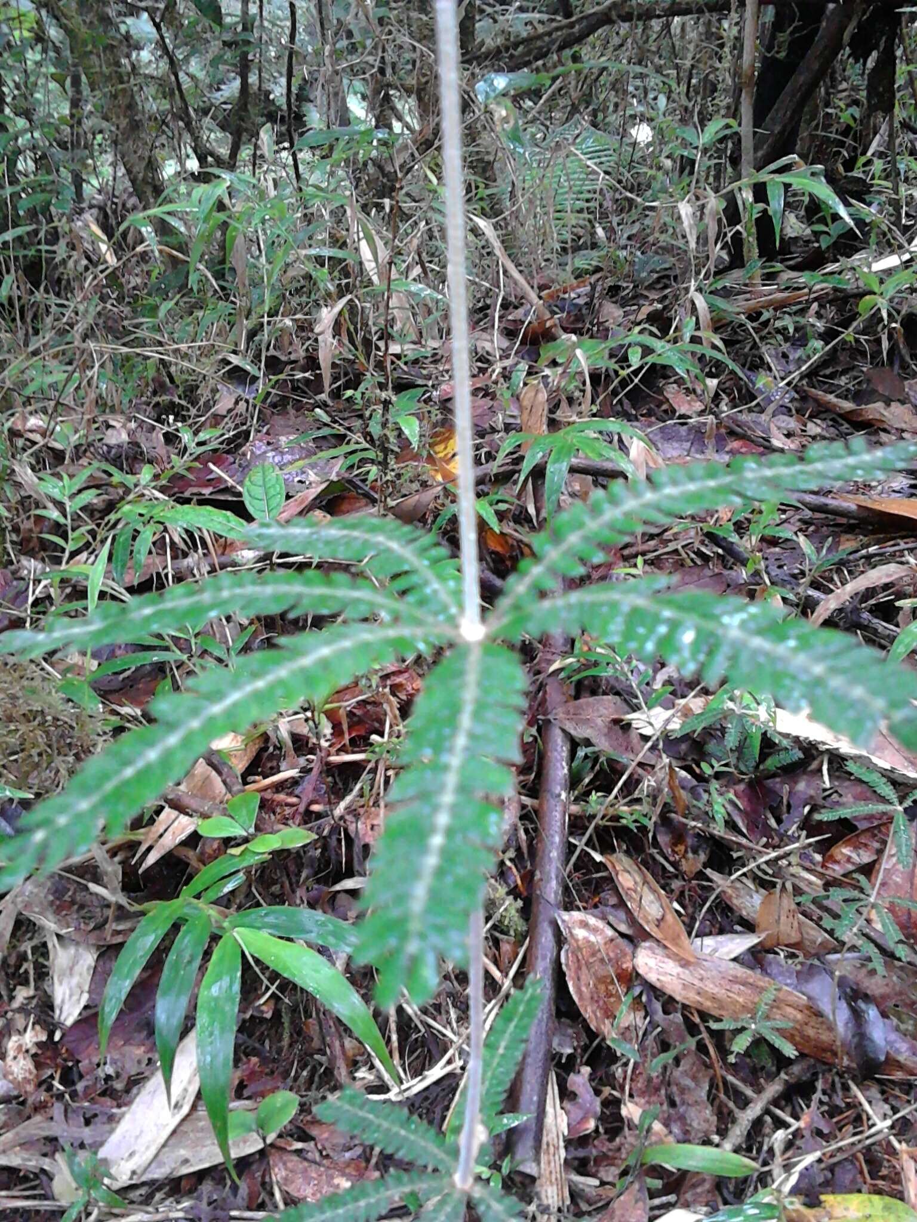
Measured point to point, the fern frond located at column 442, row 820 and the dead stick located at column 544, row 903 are 13 in apart.
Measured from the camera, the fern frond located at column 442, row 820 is 12 in away.
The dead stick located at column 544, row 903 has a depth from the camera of 25 in.
